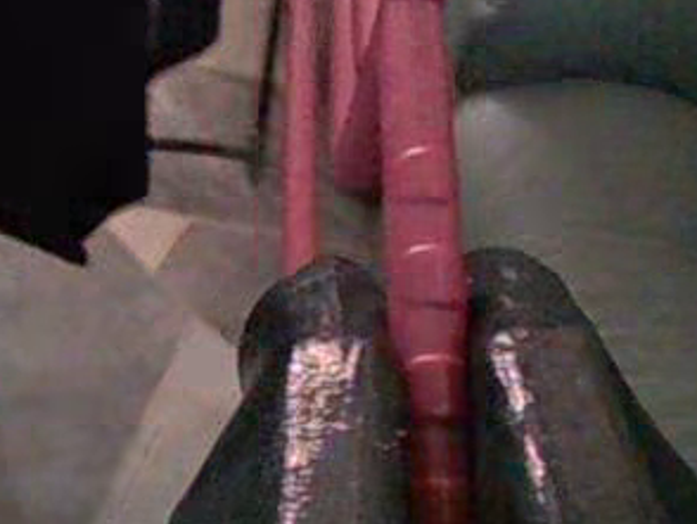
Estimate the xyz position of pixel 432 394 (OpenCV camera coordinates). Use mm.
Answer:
(7, 10, 77)

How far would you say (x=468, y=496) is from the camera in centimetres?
7.2

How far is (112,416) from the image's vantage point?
86.4 cm

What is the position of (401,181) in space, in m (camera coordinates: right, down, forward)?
(0.005, -0.007, 0.086)

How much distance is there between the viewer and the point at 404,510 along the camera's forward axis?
0.063 metres

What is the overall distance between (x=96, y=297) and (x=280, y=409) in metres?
0.906

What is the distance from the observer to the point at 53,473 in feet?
2.696

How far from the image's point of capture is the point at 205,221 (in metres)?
1.042

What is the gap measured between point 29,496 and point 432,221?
2.616 ft

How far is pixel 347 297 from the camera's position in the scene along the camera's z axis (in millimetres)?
79

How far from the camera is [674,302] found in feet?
1.777

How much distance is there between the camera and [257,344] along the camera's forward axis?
80mm

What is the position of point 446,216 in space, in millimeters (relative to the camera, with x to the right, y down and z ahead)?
(9, -4, 85)

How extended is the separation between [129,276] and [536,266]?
0.913 m

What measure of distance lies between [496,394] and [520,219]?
20.73 inches

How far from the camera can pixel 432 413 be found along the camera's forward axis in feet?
0.249
